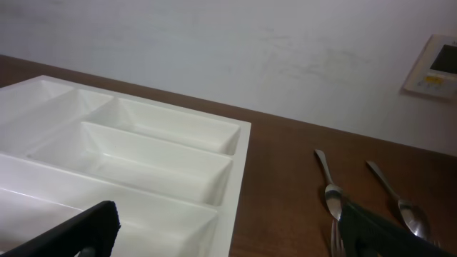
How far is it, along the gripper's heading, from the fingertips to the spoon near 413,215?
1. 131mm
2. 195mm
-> 2. 195mm
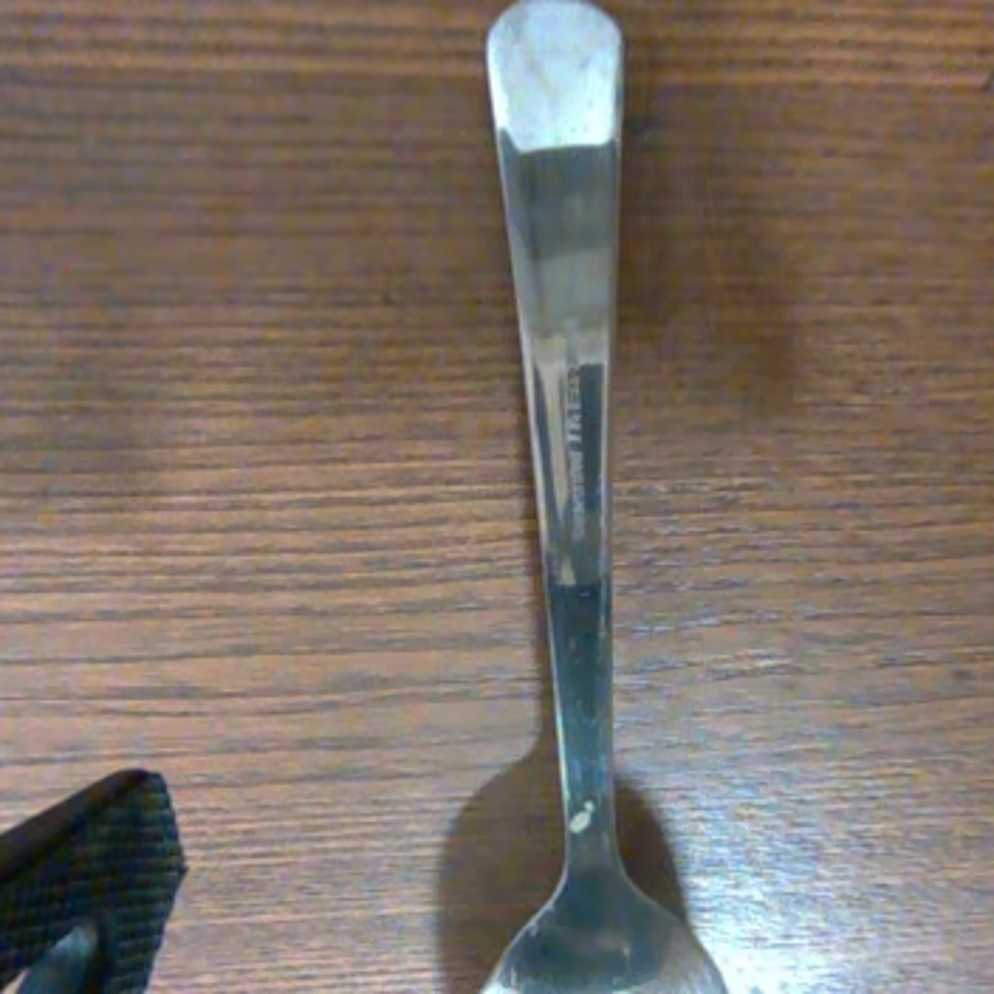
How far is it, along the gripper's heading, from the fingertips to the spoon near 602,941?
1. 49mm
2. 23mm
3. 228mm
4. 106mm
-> 2. 23mm
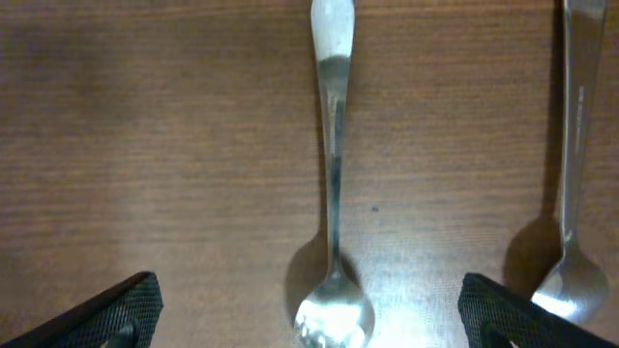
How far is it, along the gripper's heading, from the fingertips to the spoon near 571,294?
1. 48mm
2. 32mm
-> 1. 48mm
